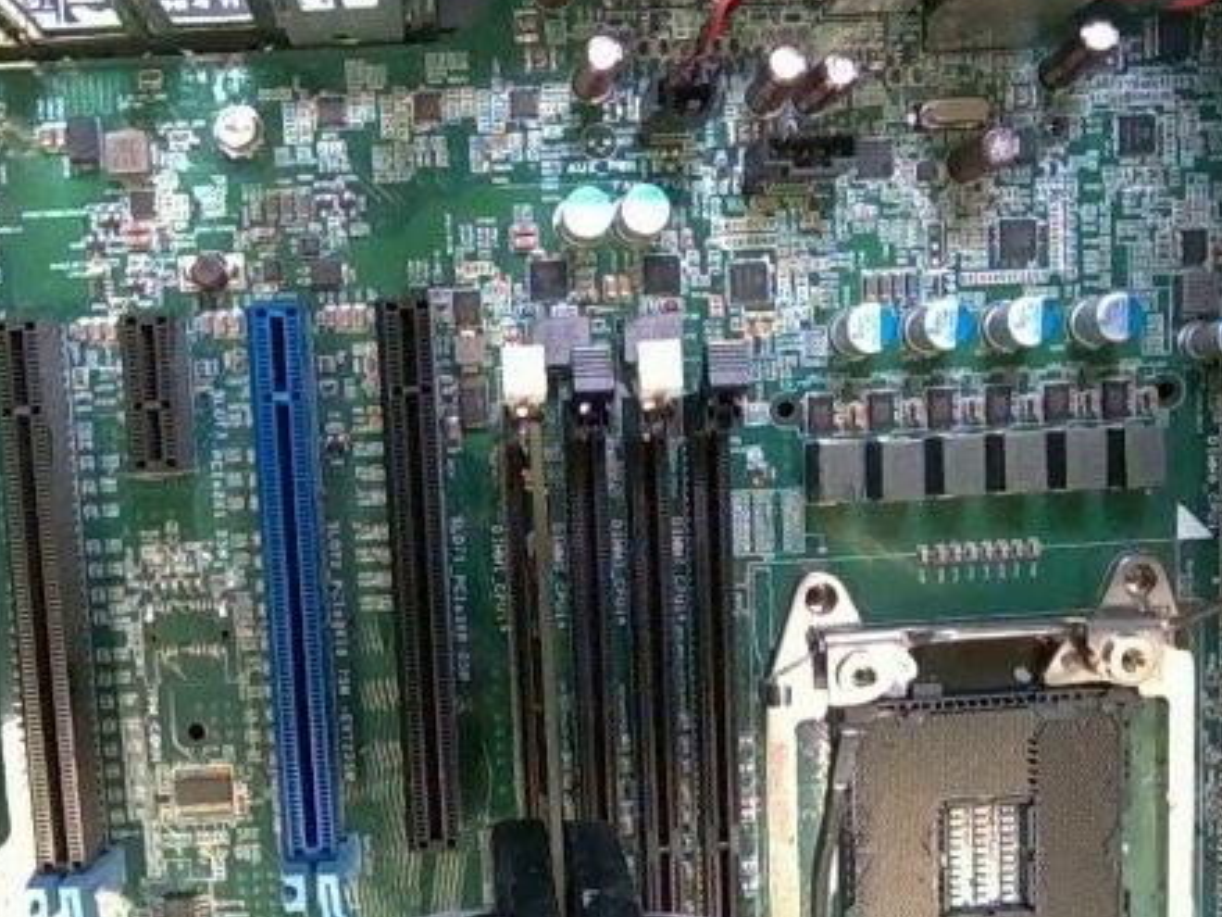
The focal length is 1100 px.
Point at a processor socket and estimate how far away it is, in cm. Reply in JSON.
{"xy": [987, 832], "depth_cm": 19.1}
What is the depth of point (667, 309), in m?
0.18
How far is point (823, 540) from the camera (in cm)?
18.7
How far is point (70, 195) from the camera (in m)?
0.18
